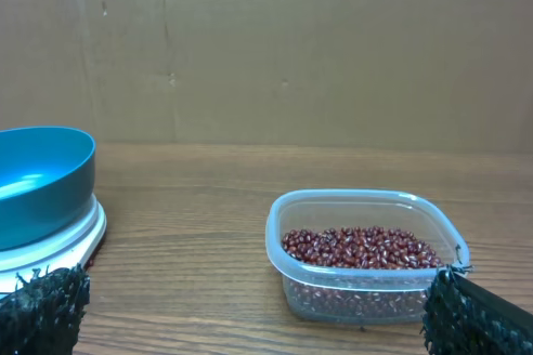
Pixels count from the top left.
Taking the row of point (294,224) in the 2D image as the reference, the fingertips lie below it.
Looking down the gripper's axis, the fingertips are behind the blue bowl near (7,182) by 28.2 cm.
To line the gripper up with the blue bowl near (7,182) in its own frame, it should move 29.5 cm left and 12.2 cm down.
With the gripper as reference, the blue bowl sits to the left.
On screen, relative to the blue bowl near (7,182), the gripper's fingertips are lower.
